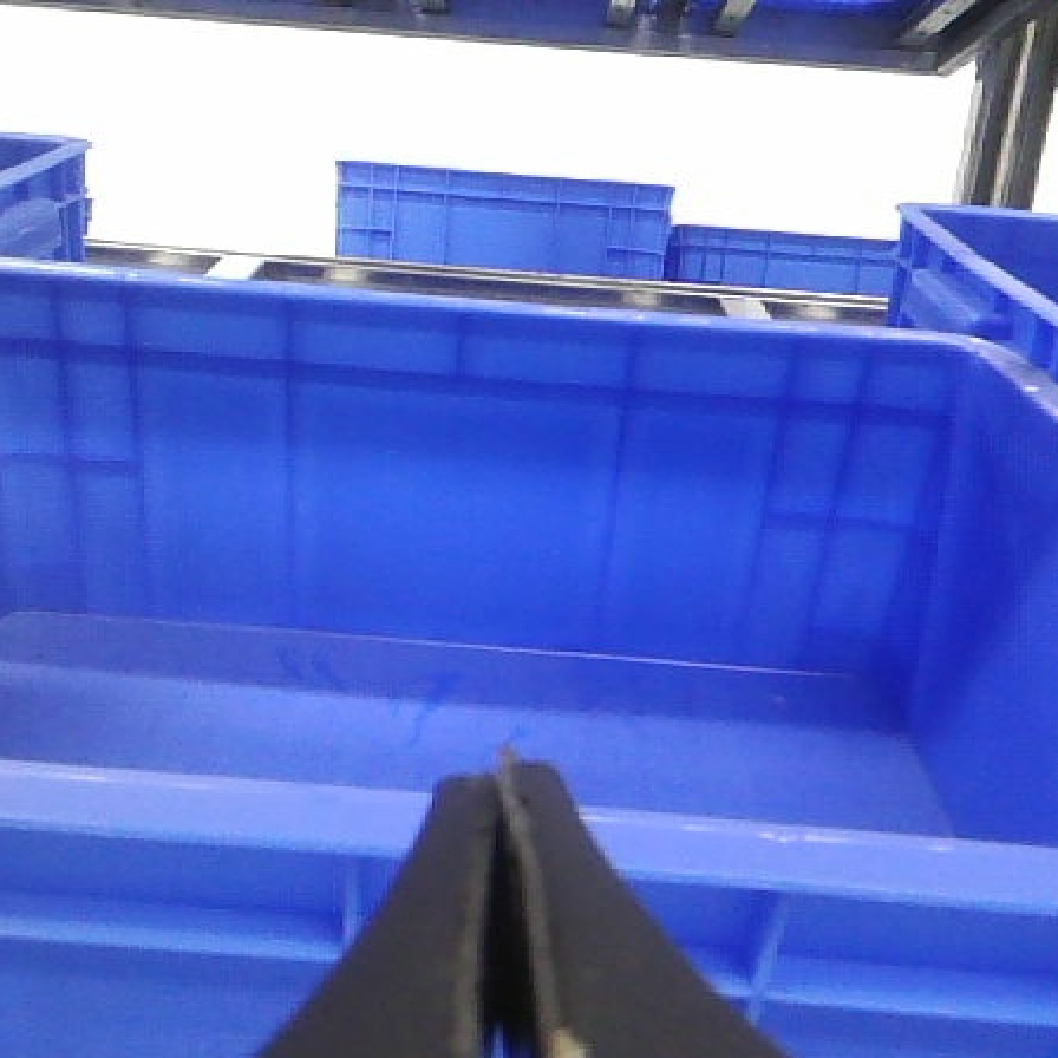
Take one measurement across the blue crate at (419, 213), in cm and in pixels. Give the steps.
True span ≈ 39.5 cm
Opposite edges: (337, 208), (667, 234)
Apparent span = √((667 − 337)² + (234 − 208)²) = 331 px
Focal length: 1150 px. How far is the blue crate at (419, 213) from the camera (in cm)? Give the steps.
Depth = focal length × true span / apparent span = 1150 × 39.5 / 331 = 137.2 cm
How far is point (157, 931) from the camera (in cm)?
19.4
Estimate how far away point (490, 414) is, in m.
0.469
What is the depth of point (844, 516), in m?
0.481
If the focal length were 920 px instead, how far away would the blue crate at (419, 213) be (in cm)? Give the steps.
Depth = focal length × true span / apparent span = 920 × 39.5 / 331 = 109.8 cm
